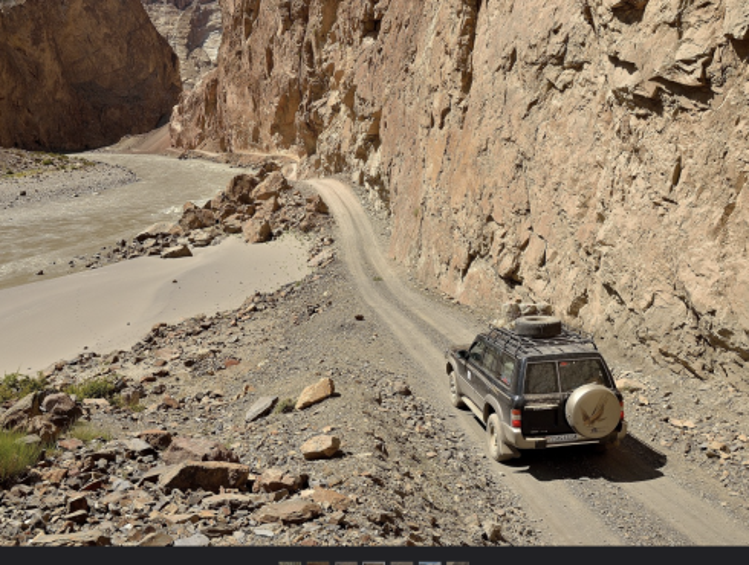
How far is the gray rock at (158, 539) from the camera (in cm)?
667.6
